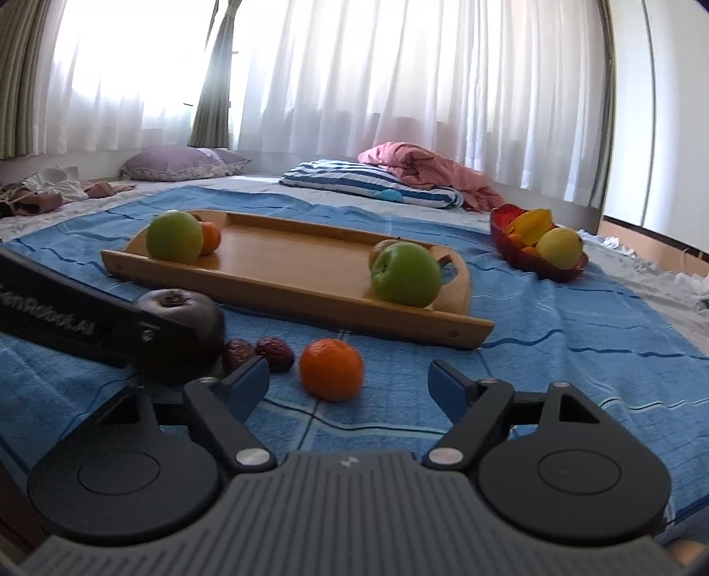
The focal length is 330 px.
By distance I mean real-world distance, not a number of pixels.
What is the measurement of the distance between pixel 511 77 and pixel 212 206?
1725 millimetres

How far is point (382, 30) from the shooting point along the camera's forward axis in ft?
4.681

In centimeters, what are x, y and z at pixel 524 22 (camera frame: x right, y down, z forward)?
(101.0, -150.7, 126.6)

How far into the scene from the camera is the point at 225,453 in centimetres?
5.6

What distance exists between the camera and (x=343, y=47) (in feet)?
4.897

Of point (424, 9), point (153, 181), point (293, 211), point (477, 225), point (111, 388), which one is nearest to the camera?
point (111, 388)

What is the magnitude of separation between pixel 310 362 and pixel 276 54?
193.0cm

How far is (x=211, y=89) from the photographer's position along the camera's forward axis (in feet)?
4.848

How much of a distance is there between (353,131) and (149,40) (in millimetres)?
1215

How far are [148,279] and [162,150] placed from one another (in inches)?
52.02

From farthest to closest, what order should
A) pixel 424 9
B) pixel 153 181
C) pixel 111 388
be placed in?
pixel 424 9
pixel 153 181
pixel 111 388

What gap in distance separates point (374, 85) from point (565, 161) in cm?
114.4

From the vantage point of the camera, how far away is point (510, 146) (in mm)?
1539

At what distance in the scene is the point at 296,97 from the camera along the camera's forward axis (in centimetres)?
162.1

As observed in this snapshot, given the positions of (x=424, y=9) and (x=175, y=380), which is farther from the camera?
(x=424, y=9)

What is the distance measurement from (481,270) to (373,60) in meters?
1.595

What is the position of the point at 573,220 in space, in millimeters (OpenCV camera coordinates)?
(1285, -355, 1575)

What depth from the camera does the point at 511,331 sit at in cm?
26.8

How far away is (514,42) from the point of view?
133.4cm

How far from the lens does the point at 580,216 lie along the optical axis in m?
1.553

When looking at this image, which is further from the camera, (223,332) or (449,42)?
(449,42)

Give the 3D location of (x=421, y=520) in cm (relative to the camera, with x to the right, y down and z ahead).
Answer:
(1.1, 3.6, 4.0)
